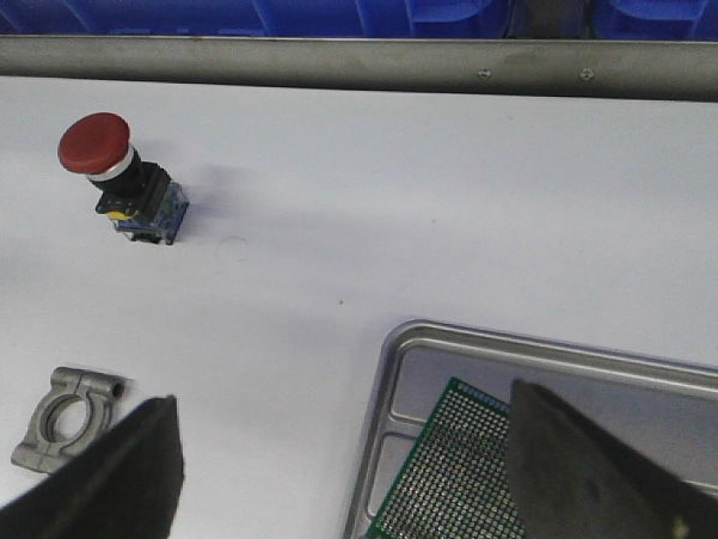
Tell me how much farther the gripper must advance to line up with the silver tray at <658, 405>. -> Roughly 119 mm ahead of the tips.
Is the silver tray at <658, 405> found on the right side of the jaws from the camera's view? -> yes
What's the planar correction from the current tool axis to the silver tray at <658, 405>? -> It's 135 mm right and 70 mm down.
